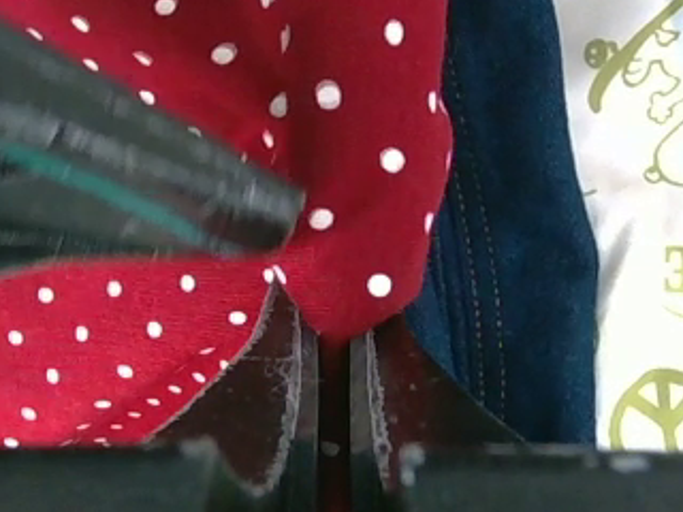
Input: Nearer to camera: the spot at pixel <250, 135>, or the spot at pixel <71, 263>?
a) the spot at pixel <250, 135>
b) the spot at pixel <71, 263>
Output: a) the spot at pixel <250, 135>
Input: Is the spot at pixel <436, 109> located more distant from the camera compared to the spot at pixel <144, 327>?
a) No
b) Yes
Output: a) No
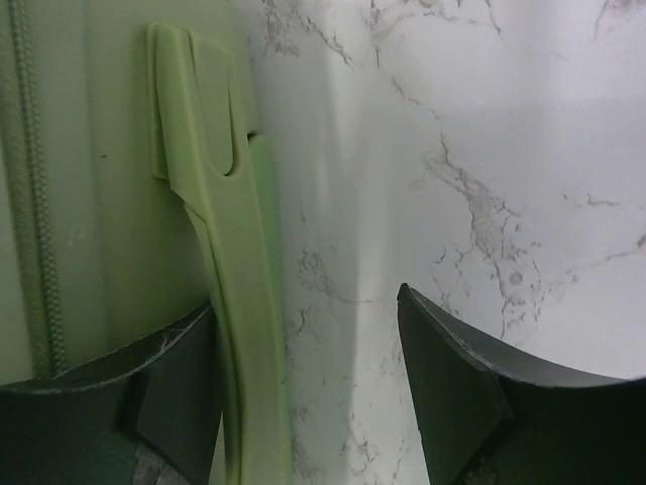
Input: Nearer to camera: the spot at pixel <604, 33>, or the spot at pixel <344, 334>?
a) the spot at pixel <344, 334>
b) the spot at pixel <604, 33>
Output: b) the spot at pixel <604, 33>
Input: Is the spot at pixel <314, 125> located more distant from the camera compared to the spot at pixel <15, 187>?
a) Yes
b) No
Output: a) Yes
